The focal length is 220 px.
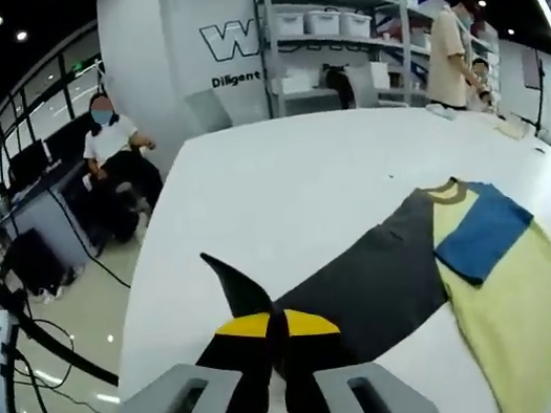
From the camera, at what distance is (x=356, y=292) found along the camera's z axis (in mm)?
219

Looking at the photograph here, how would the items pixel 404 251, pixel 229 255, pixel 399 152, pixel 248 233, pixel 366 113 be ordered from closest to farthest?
pixel 404 251
pixel 229 255
pixel 248 233
pixel 399 152
pixel 366 113

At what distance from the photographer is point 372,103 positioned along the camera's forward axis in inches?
66.26

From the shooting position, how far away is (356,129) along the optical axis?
666mm

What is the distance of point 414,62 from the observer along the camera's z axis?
7.502 ft

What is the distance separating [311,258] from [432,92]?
1576 mm

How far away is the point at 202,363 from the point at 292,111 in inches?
96.47

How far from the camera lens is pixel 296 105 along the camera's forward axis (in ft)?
7.282

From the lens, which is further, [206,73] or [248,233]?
[206,73]

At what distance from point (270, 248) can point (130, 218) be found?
1568 mm

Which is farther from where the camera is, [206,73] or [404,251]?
[206,73]

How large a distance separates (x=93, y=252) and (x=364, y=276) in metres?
2.046

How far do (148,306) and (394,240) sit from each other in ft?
1.105

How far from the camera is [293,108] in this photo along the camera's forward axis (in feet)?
7.325

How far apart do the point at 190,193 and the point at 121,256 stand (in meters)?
1.491

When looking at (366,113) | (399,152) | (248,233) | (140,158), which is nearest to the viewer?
(248,233)

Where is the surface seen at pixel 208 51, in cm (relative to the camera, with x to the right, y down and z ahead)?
(-72.5, -167.0, 189.6)

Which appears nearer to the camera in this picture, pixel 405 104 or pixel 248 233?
pixel 248 233

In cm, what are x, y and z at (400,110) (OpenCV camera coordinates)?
(60.5, -47.4, 89.0)

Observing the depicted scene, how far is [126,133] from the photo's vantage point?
148.7cm

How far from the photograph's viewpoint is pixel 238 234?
32.9 cm

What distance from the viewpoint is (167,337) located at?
199 millimetres

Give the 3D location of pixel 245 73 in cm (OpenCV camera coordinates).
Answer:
(-34.0, -147.3, 214.2)
